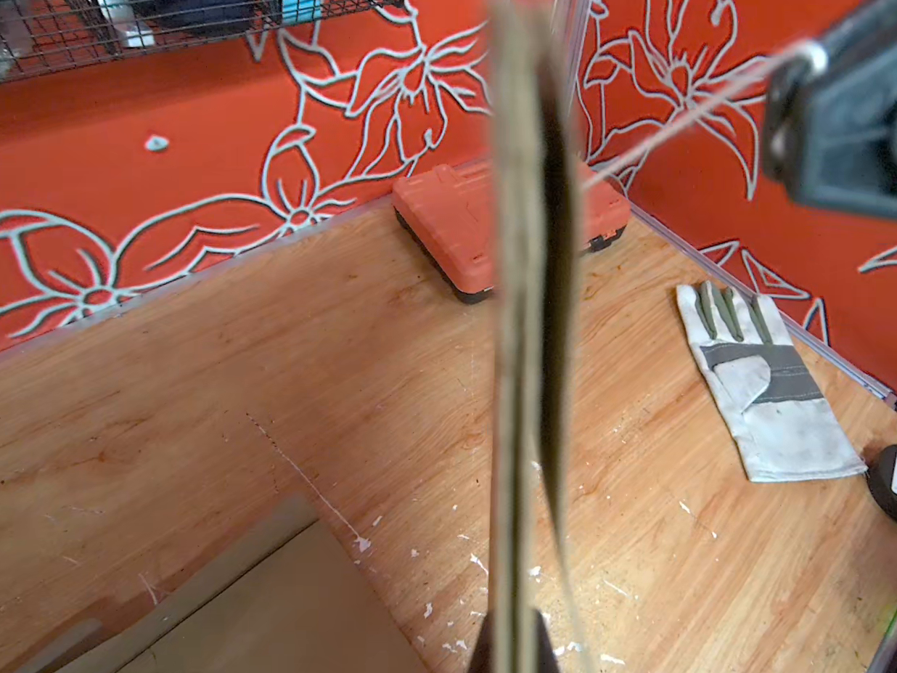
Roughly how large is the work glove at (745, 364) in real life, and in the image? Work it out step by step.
Real span ~ 25.2 cm
Opposite edges: (701, 285), (811, 479)
Span in pixels = sqrt((811 - 701)**2 + (479 - 285)**2) = 223 px
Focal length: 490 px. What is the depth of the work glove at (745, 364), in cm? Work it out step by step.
Depth = focal length * real span / span in pixels = 490 * 25.2 / 223 = 55.4 cm
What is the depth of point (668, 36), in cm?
66.3
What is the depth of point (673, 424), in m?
0.53
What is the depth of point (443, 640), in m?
0.38
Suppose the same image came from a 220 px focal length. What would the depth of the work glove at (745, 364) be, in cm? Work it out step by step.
Depth = focal length * real span / span in pixels = 220 * 25.2 / 223 = 24.9 cm
